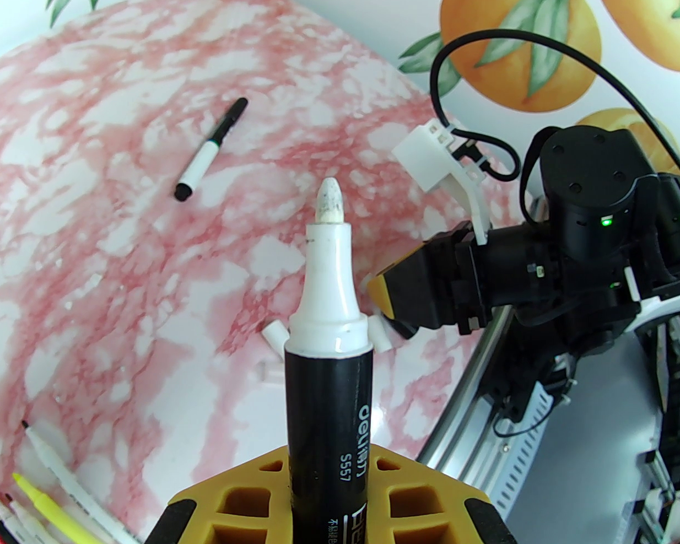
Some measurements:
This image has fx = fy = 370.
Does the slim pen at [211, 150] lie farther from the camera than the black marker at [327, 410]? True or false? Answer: true
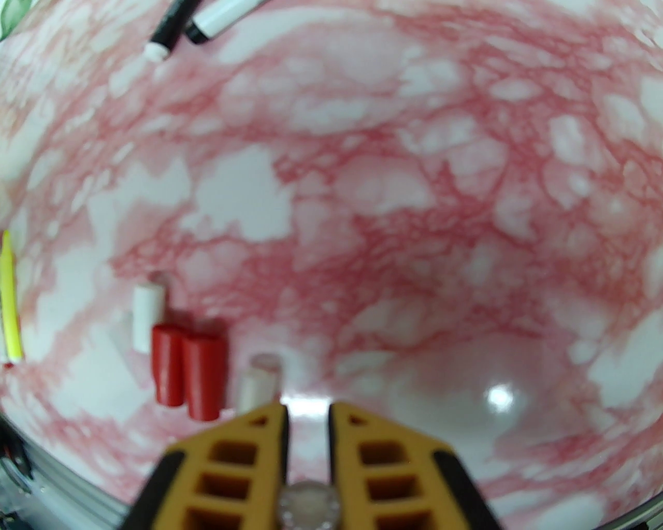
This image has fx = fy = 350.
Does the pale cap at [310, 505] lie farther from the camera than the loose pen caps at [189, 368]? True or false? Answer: false
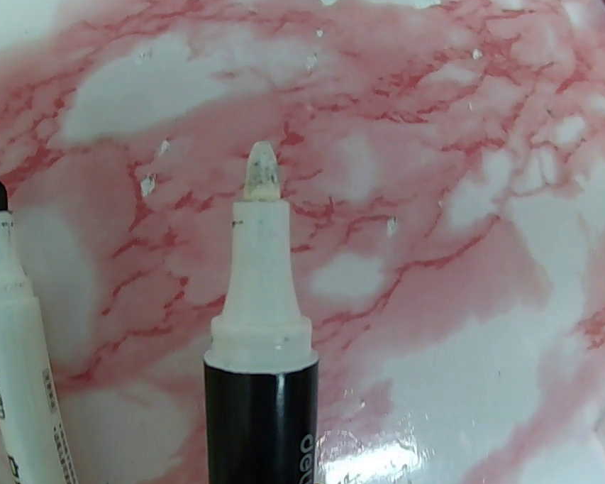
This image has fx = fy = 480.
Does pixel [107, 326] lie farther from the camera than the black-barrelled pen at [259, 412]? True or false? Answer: true
